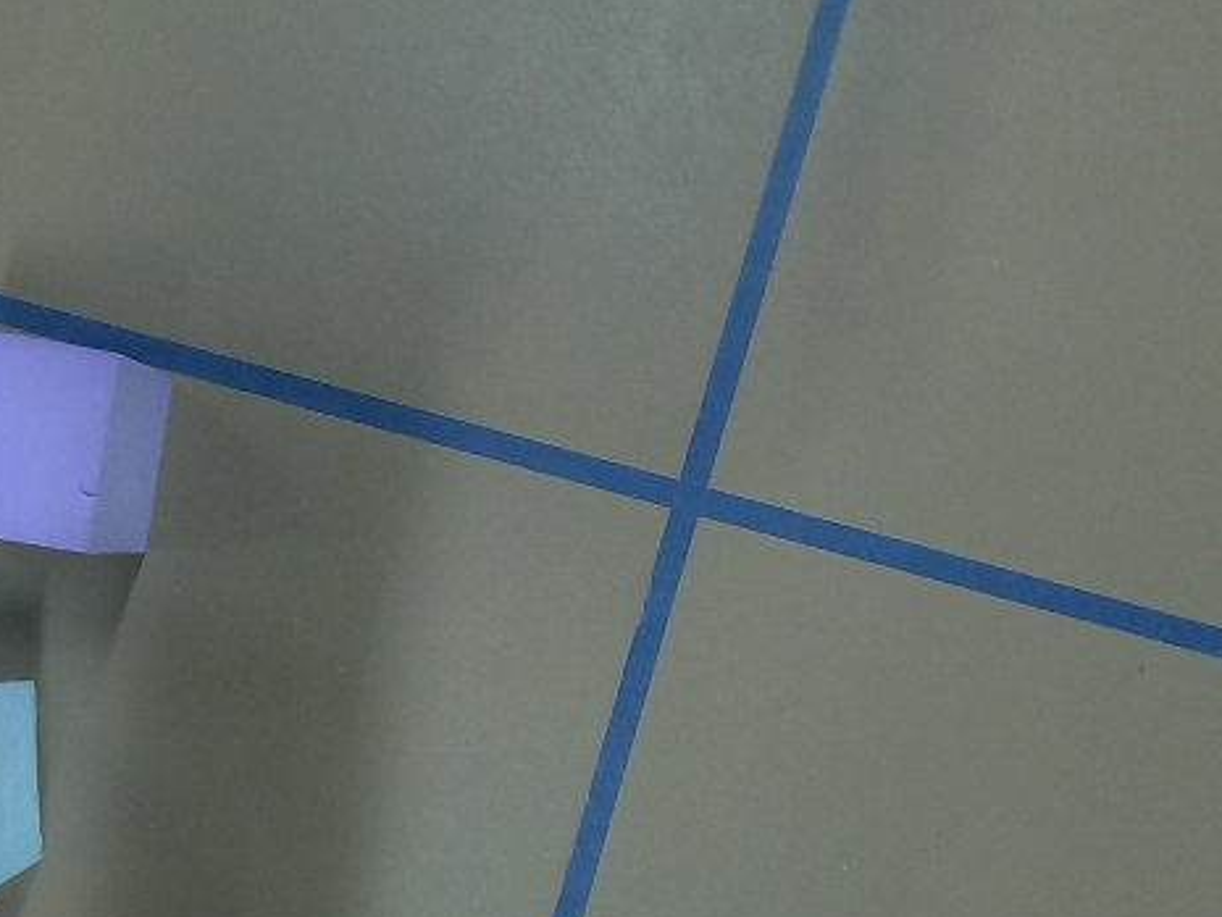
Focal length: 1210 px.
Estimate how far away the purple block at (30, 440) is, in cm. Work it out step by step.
True size ≈ 6.0 cm
Edges: (14, 541), (47, 341)
Apparent size = √((47 - 14)² + (541 - 341)²) = 203 px
Depth = focal length × true size / apparent size = 1210 × 6.0 / 203 = 35.8 cm
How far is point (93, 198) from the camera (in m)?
0.413
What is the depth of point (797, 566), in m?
0.415
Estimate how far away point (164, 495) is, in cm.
41.5
